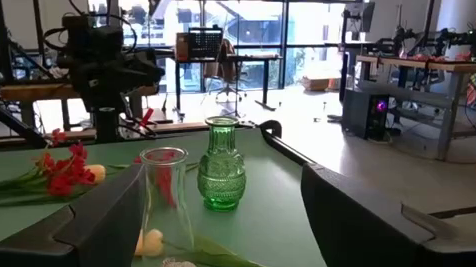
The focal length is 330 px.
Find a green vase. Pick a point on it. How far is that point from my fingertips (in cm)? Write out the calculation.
Where the fingertips would meet: pixel (233, 180), depth ≈ 10.9 cm
Green vase: pixel (221, 168), depth ≈ 45.7 cm
Ahead = object depth - fingertip depth = 45.7 - 10.9 = 34.8 cm
Right of the fingertips ≈ 1.6 cm
Down from the fingertips ≈ 4.2 cm
Total distance = √(ahead² + right² + down²) = √(34.8² + 1.6² + 4.2²) = 35.1 cm
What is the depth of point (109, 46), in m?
0.593
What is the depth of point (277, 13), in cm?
435.3
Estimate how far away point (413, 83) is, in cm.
339.0
